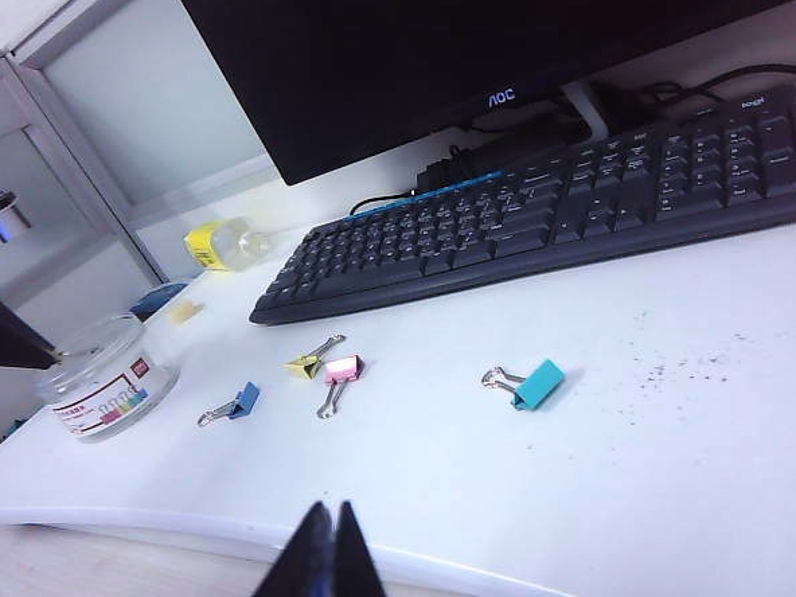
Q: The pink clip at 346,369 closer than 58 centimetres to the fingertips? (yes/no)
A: Yes.
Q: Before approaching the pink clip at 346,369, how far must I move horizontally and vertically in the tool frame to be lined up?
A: 2.8 centimetres left, 18.7 centimetres down.
